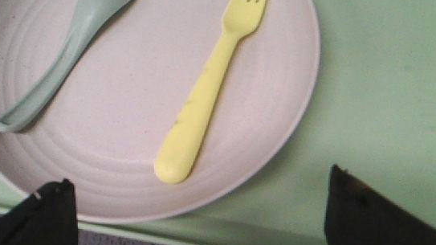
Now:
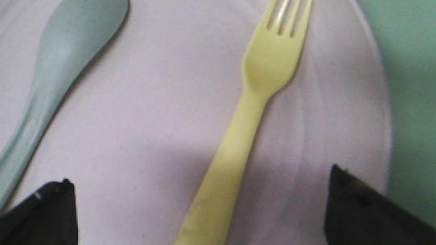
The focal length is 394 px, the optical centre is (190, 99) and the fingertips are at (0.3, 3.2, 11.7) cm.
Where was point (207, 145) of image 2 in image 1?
[194, 71]
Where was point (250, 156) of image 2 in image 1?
[225, 78]
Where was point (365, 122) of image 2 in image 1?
[305, 56]
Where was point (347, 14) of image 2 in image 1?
out of view
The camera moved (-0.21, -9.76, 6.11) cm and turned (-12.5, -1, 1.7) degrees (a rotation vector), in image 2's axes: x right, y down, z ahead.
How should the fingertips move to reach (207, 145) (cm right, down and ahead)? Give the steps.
Same point in image 1: (194, 71)
Lens distortion: small
Corrected for the turn = (194, 71) rotated by (12.5, 1, -1.7) degrees = (199, -18)
Shift in y = -18 − 145 = -163 px
Pixels from centre = -18 − 99 = -117 px
Depth = (focal length × move down − pixels from centre × move ahead) / shift = (394 × (-9.76) − (-117) × 6.11) / (-163) = (-3845.44 − (-714.87)) / (-163) = -3130.57 / (-163) = 19.2 cm
Right of the camera = (x − centre x) × depth / focal length = (207 − 190) × 19.2 / 394 = 0.8 cm
Down from the camera = (y − centre y) × depth / focal length = (145 − 99) × 19.2 / 394 = 2.2 cm
Offset = (right, down, depth) − fingertips = (0.8, 2.2, 19.2) − (0.3, 3.2, 11.7) = (0.5, -1.0, 7.5) cm
Between the fingers? no
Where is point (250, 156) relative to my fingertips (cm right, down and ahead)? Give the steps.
Same point in image 1: (225, 78)
Lens distortion: small
Corrected for the turn = (225, 78) rotated by (12.5, 1, -1.7) degrees = (231, -12)
Shift in y = -12 − 156 = -168 px
Pixels from centre = -12 − 99 = -111 px
Depth = (focal length × move down − pixels from centre × move ahead) / shift = (394 × (-9.76) − (-111) × 6.11) / (-168) = (-3845.44 − (-678.21)) / (-168) = -3167.23 / (-168) = 18.9 cm
Right of the camera = (x − centre x) × depth / focal length = (250 − 190) × 18.9 / 394 = 2.9 cm
Down from the camera = (y − centre y) × depth / focal length = (156 − 99) × 18.9 / 394 = 2.7 cm
Offset = (right, down, depth) − fingertips = (2.9, 2.7, 18.9) − (0.3, 3.2, 11.7) = (2.6, -0.5, 7.2) cm
Between the fingers? no
